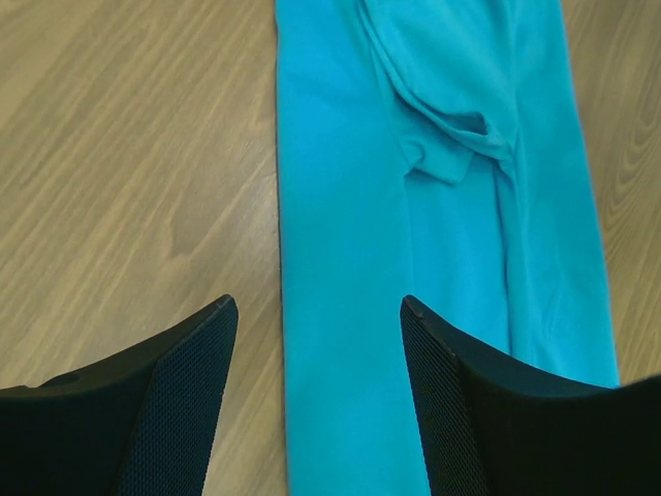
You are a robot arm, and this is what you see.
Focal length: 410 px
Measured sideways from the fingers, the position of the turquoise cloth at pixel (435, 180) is 82 millimeters right.
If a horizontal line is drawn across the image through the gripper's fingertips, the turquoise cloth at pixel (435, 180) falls above it.
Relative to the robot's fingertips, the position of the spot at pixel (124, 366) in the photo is lower.
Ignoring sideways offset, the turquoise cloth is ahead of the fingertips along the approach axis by 152 millimeters.
